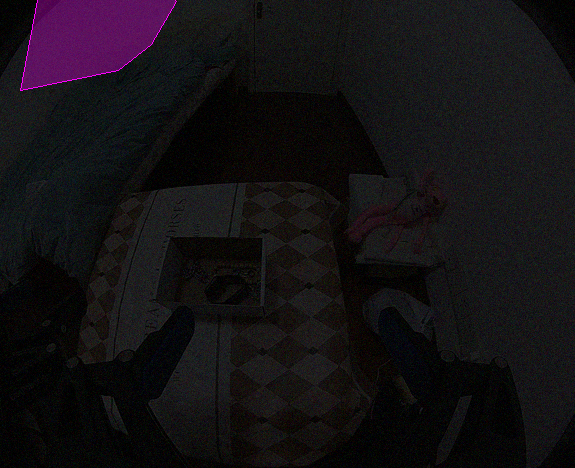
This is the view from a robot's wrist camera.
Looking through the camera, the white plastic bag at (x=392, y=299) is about seven hundred twenty-eight millimetres away.
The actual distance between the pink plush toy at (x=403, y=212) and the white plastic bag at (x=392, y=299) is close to three hundred thirty-one millimetres.
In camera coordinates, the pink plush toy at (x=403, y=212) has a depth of seven hundred sixty-seven millimetres.
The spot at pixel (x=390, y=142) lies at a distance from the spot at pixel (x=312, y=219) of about nine hundred forty-nine millimetres.
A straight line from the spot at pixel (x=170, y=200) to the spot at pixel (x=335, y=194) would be eight hundred eighty-seven millimetres long.
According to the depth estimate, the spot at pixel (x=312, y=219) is four hundred eighty-five millimetres from the camera.
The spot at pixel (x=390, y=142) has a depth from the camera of one thousand sixty-five millimetres.
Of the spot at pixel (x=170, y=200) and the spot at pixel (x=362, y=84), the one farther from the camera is the spot at pixel (x=362, y=84).
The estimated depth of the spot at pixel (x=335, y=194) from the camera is one thousand one hundred sixty-eight millimetres.
